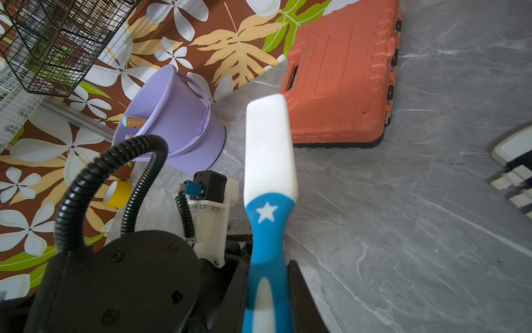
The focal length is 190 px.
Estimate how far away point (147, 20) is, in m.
0.45
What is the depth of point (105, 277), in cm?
9.5
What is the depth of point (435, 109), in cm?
25.1
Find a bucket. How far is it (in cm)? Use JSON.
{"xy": [181, 120], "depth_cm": 37.8}
